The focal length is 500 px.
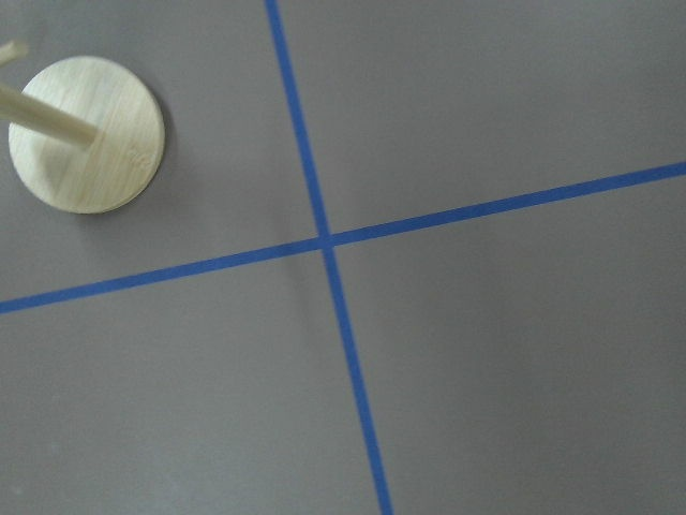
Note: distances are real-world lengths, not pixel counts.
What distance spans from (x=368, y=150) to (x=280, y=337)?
0.17 meters

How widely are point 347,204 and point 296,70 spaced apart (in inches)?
4.51

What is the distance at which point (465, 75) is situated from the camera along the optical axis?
0.39 m

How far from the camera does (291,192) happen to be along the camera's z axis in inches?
15.73

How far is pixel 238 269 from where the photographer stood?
404mm

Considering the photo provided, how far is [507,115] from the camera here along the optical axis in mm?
388

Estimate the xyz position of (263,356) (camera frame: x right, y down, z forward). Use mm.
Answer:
(-65, 78, 403)

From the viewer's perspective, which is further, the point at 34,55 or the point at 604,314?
the point at 34,55

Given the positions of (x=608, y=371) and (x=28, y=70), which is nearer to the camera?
(x=608, y=371)

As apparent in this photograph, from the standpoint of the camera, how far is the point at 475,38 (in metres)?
0.39

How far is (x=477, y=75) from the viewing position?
1.276 ft

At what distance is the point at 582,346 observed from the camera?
1.271 ft

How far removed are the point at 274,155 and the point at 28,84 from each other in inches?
8.13

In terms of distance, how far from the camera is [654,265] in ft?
1.26

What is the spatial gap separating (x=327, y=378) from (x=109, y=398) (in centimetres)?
18.2

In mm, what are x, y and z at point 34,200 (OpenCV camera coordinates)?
(-257, -50, 413)

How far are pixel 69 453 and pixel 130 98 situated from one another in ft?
0.97

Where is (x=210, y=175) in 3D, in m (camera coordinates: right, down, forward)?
(-0.107, -0.069, 0.403)

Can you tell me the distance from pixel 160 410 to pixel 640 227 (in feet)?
1.34

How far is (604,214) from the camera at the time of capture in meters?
0.39
